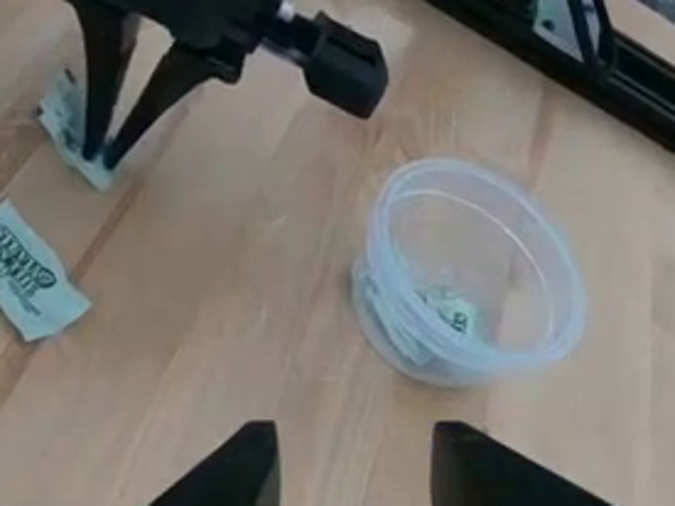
Question: Compare the spot at pixel (541,57) with the spot at pixel (119,251): which one is closer to the camera?
Answer: I'd say the spot at pixel (119,251).

Question: Compare the spot at pixel (288,453) with the spot at pixel (337,182): which one is closer to the camera?
Answer: I'd say the spot at pixel (288,453).

Question: Compare the spot at pixel (543,106) with the spot at pixel (418,212): which one is closer to the camera?
Answer: I'd say the spot at pixel (418,212).

Question: Could you estimate how far the spot at pixel (89,485) is from the camera? I need it in inches.
Answer: Somewhere near 11 inches.

Question: How much is the distance from the spot at pixel (418,212) to the spot at pixel (119,251)? I need it in inches.
Answer: 5 inches or so.

